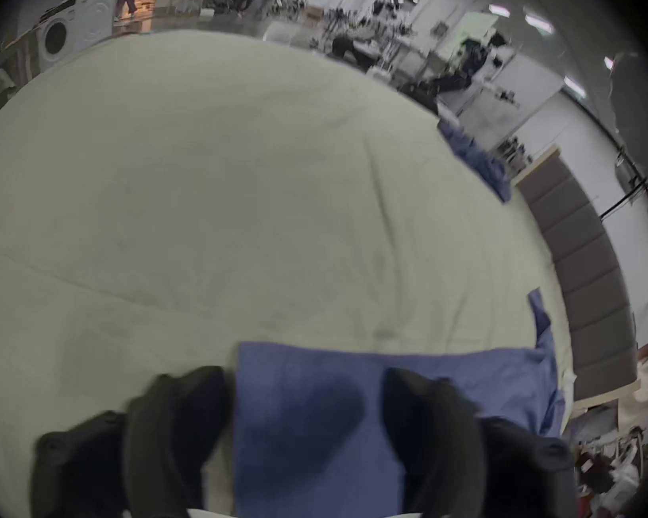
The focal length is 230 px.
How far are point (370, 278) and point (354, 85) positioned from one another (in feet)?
1.567

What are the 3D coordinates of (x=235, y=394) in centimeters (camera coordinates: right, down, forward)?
(-4.3, 6.7, 9.2)

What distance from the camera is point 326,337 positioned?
125mm

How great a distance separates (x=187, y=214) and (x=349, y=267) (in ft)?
0.372

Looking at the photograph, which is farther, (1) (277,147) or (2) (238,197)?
(1) (277,147)

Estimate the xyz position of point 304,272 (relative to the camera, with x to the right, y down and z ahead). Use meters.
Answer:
(-0.012, 0.008, 0.139)

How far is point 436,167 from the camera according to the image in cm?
34.3

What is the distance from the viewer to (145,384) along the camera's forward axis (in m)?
0.073

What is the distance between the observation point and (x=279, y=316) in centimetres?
11.9

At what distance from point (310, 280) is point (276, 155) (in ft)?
0.389

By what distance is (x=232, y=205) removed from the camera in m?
0.141

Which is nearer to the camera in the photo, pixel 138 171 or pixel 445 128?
pixel 138 171

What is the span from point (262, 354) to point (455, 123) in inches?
109.56

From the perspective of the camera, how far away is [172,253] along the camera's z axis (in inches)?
4.29

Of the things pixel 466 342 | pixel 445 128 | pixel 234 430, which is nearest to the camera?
pixel 234 430

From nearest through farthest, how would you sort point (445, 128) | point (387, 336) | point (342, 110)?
point (387, 336) < point (342, 110) < point (445, 128)

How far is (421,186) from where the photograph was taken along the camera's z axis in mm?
274

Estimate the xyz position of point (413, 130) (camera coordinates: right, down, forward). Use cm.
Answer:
(18.8, -26.7, 40.1)

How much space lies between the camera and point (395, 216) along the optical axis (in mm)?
211

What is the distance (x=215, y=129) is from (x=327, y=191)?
120 millimetres

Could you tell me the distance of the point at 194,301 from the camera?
10.3cm

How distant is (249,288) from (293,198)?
0.262 ft

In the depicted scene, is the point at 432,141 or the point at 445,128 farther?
the point at 445,128
